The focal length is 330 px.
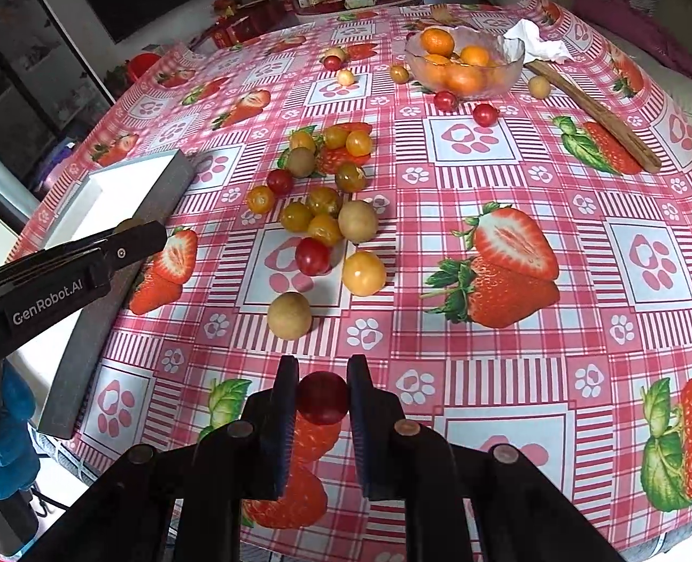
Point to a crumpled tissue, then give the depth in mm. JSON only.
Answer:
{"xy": [537, 44], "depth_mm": 266}

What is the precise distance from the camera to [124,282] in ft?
0.760

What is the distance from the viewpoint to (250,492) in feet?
0.194

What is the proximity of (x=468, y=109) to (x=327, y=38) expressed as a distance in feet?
1.143

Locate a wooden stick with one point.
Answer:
(596, 116)

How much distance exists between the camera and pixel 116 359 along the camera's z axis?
8.04 inches

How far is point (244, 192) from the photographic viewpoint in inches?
10.45

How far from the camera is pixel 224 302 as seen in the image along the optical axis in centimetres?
21.0

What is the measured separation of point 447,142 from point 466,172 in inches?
1.55

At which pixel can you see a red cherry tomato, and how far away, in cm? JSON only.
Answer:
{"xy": [322, 398], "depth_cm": 10.7}

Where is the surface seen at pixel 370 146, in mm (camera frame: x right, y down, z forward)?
(20, -107, 245)

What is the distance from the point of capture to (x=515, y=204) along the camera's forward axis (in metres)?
0.196

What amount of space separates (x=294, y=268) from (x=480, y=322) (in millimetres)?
119

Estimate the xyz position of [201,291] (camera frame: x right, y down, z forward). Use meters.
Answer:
(-0.103, 0.007, 0.220)

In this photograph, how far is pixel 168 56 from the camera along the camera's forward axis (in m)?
0.514

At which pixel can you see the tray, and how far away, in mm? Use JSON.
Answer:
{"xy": [126, 186], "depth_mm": 333}

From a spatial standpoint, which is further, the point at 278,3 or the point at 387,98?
the point at 278,3

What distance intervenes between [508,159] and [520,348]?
0.148 metres

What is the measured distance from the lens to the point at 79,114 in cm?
127.4

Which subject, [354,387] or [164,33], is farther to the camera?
[164,33]

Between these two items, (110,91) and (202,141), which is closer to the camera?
(202,141)
